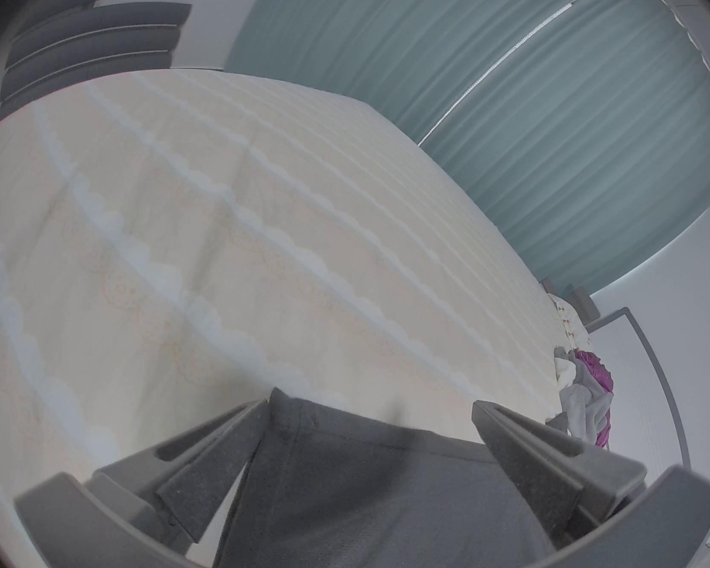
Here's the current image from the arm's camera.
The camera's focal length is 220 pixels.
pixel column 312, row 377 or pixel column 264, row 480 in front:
pixel column 264, row 480
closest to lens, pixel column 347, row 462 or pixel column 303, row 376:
pixel column 347, row 462
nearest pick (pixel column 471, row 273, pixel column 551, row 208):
pixel column 471, row 273
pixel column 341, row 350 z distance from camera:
13.7 cm
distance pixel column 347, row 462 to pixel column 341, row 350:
6.6 cm
